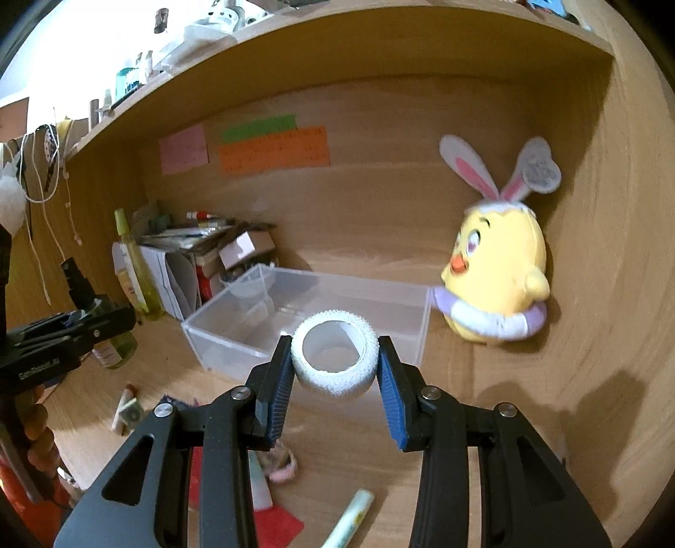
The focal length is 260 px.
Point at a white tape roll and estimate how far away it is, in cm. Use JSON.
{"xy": [331, 330], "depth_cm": 12.2}
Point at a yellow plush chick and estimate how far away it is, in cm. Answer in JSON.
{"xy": [495, 269], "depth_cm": 23.4}
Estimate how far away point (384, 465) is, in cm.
18.2
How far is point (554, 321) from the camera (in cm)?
22.7
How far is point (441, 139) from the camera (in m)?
0.301
